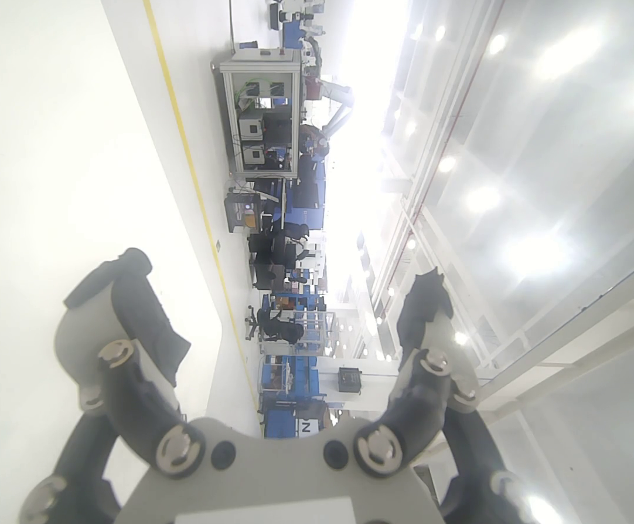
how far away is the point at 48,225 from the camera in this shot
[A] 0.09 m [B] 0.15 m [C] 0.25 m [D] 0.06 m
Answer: C
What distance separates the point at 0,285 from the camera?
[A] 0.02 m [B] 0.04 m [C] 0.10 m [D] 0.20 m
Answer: D
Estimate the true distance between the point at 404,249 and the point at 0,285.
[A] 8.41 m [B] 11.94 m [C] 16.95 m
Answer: A
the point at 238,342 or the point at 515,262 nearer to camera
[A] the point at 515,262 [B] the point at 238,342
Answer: B
